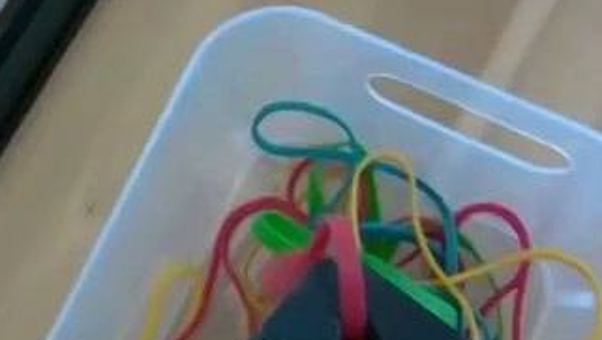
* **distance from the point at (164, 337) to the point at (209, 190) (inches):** 2
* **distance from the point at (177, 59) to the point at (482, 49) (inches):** 5
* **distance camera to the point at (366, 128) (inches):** 9
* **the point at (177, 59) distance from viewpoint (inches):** 9
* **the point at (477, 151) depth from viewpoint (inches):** 9
